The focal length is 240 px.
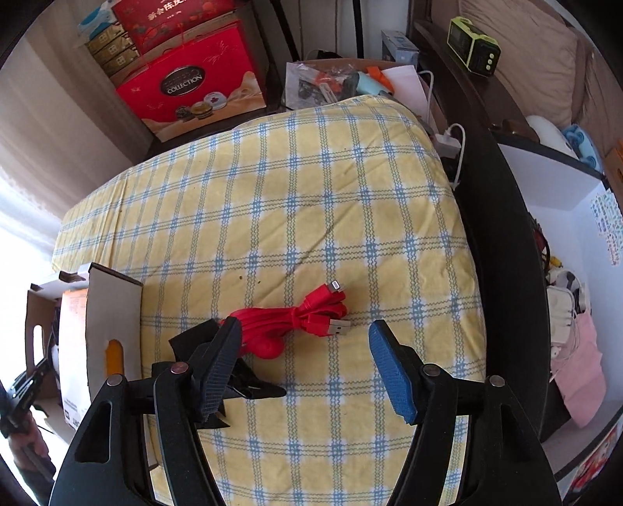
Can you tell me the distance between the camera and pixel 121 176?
254 mm

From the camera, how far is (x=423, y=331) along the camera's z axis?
0.144 meters

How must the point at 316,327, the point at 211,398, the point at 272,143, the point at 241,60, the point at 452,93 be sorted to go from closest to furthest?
the point at 211,398 → the point at 316,327 → the point at 272,143 → the point at 452,93 → the point at 241,60

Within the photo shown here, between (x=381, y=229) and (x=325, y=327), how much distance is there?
8.4 centimetres

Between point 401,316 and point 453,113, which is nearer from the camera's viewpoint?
point 401,316

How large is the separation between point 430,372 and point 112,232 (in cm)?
33.0

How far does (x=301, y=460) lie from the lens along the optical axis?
0.408 feet

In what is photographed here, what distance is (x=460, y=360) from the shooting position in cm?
13.0

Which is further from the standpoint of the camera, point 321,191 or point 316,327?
point 321,191

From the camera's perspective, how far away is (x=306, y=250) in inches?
6.93

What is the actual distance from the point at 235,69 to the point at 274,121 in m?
0.350

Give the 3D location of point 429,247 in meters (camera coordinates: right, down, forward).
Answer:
(0.090, -0.008, 0.159)

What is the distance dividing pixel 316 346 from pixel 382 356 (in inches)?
2.63

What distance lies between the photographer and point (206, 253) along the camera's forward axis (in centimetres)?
19.0

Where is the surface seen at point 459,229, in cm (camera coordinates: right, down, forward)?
(12.2, -2.3, 16.2)

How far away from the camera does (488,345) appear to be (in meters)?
0.161

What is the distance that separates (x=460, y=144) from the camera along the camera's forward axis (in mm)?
330
